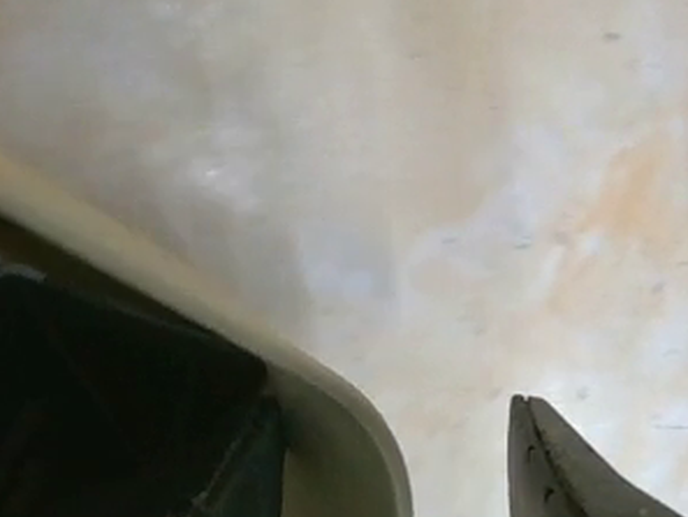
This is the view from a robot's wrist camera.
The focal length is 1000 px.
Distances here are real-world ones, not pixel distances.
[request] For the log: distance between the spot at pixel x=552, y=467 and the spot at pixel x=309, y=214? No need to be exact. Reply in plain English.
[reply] Just about 6 cm.
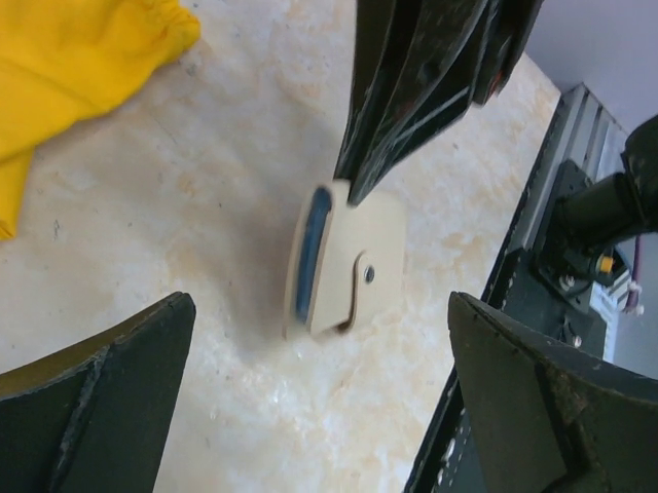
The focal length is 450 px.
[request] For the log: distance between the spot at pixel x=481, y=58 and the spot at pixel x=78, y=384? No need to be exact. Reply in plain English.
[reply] Just about 19 cm.
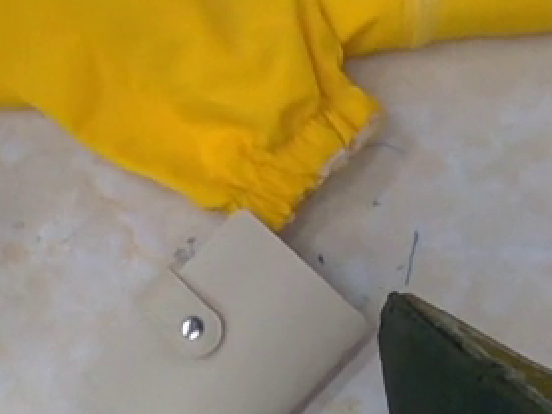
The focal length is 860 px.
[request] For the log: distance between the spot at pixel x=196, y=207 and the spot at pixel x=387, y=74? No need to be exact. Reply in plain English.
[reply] Just about 11 cm.
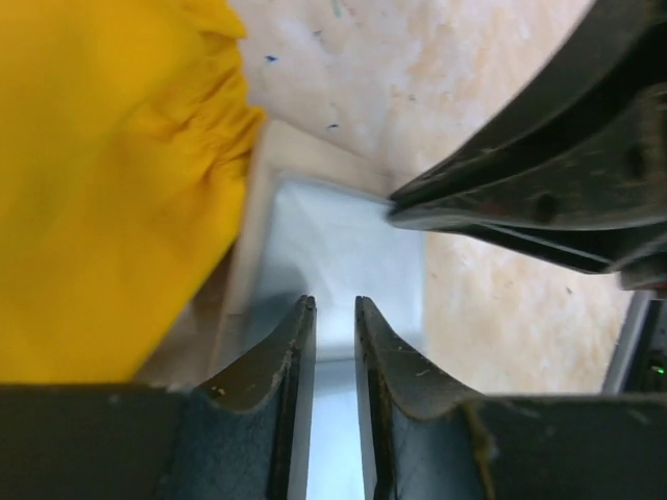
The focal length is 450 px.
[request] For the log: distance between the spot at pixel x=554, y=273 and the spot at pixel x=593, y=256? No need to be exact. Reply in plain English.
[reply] Just about 16 cm.
